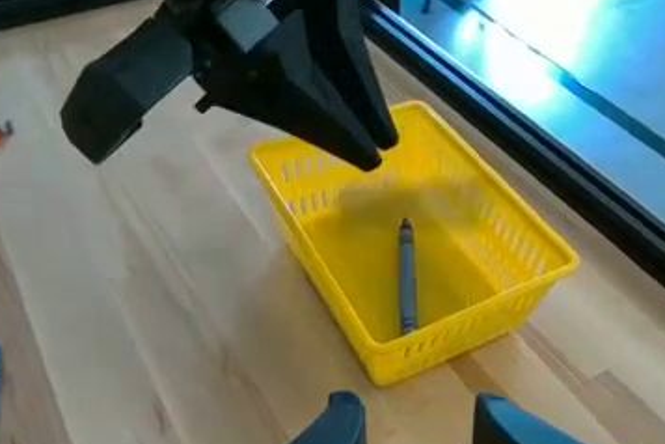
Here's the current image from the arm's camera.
[request] Suppose the image is mirrored across its vertical midline. Is the yellow bin near [494, 258] then right or left of centre?
[reply] left
[request] Would a gripper entering from the left border of the photo reach the yellow bin near [494, 258] sooner than one entering from the right border?
[reply] no
